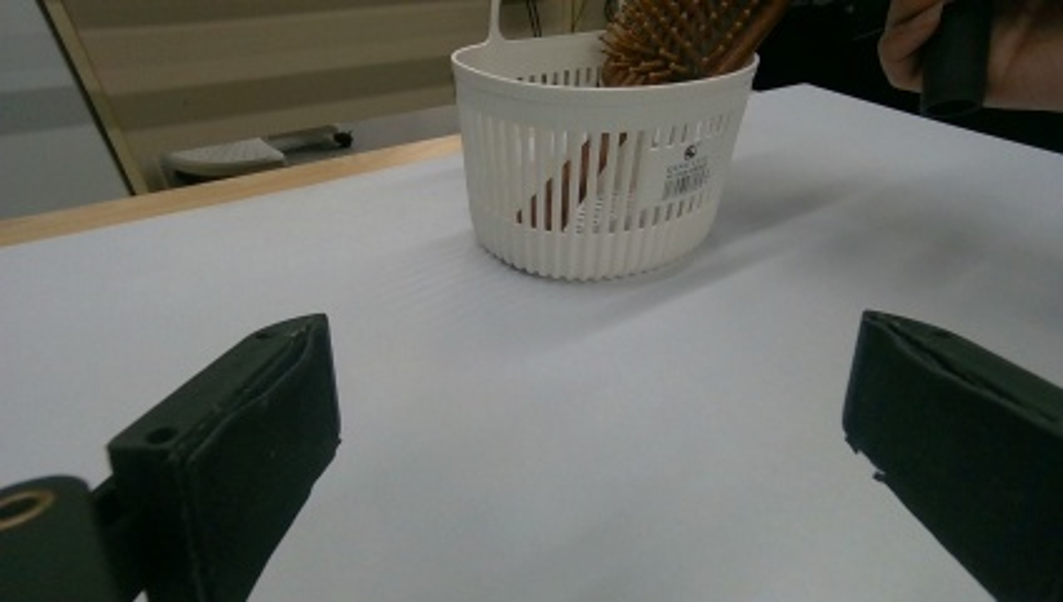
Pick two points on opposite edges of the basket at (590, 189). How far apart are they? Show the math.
Actual size ≈ 14.2 cm
Edge pixels: (460, 125), (724, 184)
Size in pixels = √((724 - 460)² + (184 - 125)²) = 271 px
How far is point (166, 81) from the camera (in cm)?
114.3
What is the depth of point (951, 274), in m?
0.298
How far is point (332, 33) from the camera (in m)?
1.271
